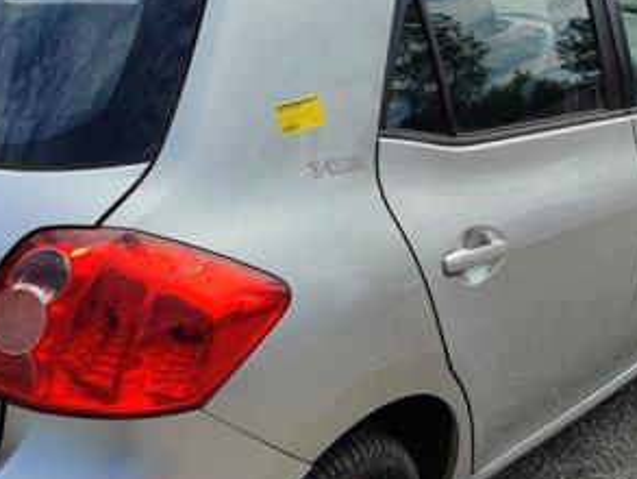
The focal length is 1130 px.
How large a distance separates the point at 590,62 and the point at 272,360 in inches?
59.2

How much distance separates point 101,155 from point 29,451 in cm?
50

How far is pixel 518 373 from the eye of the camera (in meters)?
2.70

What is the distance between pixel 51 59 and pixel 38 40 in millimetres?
55

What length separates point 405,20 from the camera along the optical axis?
7.78 ft

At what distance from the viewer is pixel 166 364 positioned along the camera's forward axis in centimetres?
180

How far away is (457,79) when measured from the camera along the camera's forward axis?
8.29 feet

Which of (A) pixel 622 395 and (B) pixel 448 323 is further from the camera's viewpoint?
(A) pixel 622 395

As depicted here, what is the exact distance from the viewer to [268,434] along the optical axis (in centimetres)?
193

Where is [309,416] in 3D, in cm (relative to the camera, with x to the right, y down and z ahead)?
(-2, 31, 200)

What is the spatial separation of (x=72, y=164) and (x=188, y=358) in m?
0.38

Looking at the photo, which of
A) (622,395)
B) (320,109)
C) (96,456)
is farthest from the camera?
(622,395)

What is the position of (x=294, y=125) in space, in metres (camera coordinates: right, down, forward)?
(-0.04, -0.21, 2.07)

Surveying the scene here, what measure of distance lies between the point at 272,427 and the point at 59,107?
66 centimetres

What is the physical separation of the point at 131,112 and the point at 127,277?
308 mm

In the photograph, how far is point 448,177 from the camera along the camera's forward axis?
2.40 meters

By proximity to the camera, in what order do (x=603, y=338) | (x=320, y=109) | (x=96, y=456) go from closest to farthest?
(x=96, y=456)
(x=320, y=109)
(x=603, y=338)

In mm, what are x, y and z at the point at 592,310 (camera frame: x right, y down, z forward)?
(702, 183, 2965)

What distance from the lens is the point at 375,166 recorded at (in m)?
2.23

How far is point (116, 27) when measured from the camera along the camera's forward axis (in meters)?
2.00

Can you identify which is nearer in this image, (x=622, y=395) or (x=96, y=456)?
(x=96, y=456)

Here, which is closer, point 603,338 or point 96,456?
point 96,456

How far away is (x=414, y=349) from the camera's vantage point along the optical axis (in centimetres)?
224
